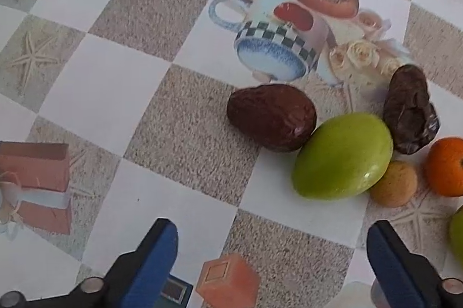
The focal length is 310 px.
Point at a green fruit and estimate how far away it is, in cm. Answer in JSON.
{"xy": [349, 151], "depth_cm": 14.0}
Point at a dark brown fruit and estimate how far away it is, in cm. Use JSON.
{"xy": [276, 115], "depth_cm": 14.6}
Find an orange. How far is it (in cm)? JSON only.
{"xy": [453, 165], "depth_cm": 15.4}
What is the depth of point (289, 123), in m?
0.14
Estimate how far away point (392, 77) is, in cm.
18.0
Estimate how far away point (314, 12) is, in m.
0.20
